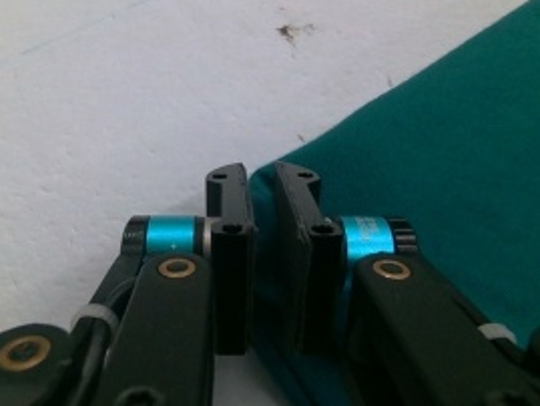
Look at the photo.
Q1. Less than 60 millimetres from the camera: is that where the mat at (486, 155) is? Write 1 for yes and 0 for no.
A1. 0

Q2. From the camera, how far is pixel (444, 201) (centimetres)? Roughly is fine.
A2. 11 centimetres

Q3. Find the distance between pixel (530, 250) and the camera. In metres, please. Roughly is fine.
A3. 0.11 metres

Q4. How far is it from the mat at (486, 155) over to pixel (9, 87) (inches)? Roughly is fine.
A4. 5 inches

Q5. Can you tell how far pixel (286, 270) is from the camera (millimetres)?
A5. 90 millimetres

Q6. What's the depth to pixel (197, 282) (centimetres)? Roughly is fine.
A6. 7 centimetres

